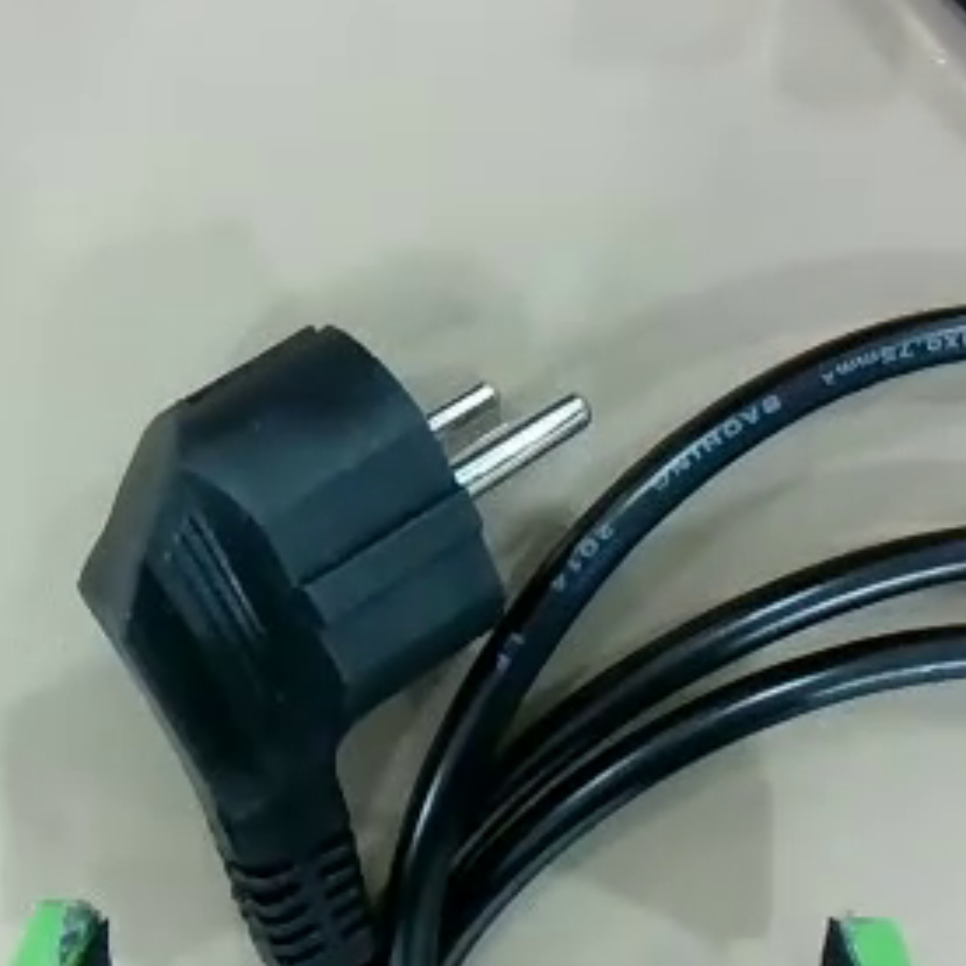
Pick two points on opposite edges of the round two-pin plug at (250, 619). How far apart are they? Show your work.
Real size ~ 3.6 cm
Endpoints: (93, 556), (411, 684)
Size in pixels = sqrt((411 - 93)**2 + (684 - 556)**2) = 343 px
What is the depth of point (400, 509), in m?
0.121
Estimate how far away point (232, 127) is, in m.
0.142
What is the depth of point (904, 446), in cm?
15.1
